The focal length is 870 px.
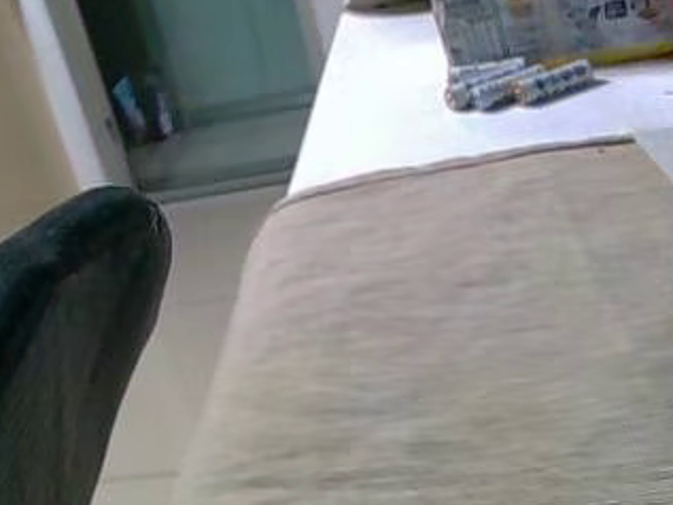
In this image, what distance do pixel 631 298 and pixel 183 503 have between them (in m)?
0.150

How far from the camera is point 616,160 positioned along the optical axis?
367 mm

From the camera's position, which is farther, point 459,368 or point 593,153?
point 593,153

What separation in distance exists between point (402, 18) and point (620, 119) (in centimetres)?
31.0

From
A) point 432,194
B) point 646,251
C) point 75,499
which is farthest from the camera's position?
point 432,194

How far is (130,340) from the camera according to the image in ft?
0.318

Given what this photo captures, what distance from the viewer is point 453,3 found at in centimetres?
49.3

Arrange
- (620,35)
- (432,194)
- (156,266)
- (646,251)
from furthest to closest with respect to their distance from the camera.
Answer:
(620,35), (432,194), (646,251), (156,266)

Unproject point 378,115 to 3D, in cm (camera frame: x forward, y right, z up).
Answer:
(48.5, 2.5, 8.0)

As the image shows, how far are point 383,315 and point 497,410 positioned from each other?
0.221ft

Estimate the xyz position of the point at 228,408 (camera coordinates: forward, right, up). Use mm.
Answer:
(271, -33, -47)

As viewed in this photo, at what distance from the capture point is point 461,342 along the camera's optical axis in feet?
0.901

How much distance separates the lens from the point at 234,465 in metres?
0.246

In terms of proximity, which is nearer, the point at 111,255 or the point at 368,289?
the point at 111,255

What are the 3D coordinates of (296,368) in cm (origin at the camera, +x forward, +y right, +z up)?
(28.1, -1.3, -3.7)

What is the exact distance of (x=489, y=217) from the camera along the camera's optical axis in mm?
344

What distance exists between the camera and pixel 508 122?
17.34 inches

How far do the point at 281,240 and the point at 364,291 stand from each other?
0.215ft

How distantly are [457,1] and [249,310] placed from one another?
0.261m

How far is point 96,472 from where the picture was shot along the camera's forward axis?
90 mm

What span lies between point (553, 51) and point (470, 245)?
211 millimetres

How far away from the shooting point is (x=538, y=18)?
18.93 inches

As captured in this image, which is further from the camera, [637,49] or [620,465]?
[637,49]
